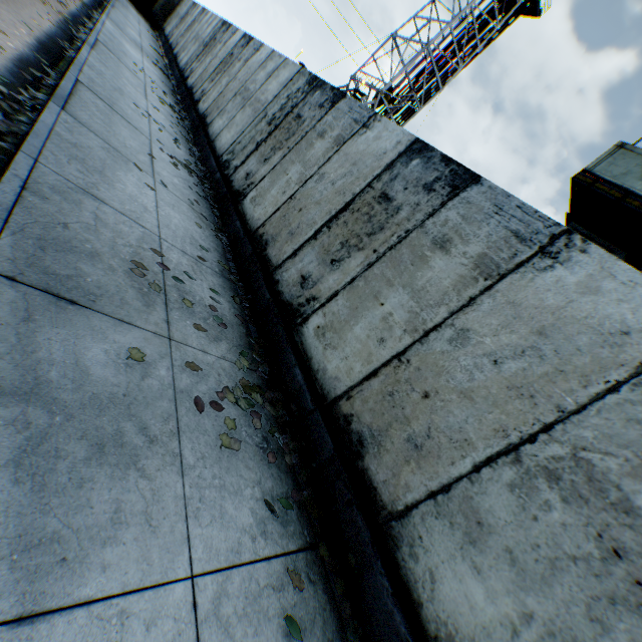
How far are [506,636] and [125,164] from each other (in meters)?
6.72

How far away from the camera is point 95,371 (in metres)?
2.24

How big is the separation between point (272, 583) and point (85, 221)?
363 centimetres

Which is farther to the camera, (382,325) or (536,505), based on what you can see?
(382,325)

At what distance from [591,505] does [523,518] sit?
435 millimetres

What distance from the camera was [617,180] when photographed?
6152 mm

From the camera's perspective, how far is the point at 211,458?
8.36 ft

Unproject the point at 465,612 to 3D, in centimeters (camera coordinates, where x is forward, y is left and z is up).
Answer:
(230, -104, -209)

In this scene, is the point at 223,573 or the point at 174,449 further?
the point at 174,449

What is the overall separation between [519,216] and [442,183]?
3.48 ft

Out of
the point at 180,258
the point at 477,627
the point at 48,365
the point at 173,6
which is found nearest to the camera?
the point at 48,365

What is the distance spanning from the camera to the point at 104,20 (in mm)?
11117

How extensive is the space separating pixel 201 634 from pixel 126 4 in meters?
32.0

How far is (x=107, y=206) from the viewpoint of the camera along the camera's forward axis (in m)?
3.72

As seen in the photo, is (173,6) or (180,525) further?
(173,6)

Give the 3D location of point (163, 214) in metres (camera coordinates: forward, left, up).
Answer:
(4.76, 2.34, 1.58)

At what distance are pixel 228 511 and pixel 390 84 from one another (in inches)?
1268

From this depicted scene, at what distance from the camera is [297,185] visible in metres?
5.68

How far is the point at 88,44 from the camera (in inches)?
296

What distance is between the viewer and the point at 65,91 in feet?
15.8

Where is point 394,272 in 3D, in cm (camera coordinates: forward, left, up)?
(379, -87, 57)

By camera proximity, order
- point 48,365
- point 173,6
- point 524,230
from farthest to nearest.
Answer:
point 173,6
point 524,230
point 48,365

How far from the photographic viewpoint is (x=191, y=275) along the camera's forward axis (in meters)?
4.16
